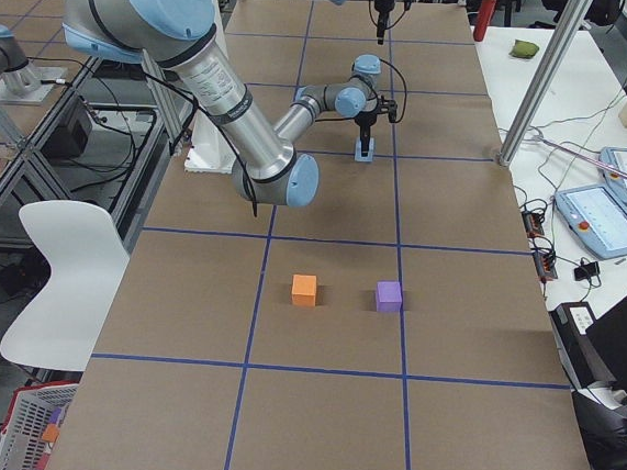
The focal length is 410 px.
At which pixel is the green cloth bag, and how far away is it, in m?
(522, 48), 2.018 m
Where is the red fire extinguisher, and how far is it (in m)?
(485, 10), 2.008 m
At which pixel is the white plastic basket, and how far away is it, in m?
(37, 411), 1.664 m
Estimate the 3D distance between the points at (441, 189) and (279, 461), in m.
0.96
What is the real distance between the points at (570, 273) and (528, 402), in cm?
53.0
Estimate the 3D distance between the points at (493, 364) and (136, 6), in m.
1.04
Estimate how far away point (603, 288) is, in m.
1.27
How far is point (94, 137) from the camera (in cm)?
259.2
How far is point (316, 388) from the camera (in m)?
0.98
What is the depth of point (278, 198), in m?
0.90
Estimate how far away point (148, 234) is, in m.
1.25
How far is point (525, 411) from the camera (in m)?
0.96
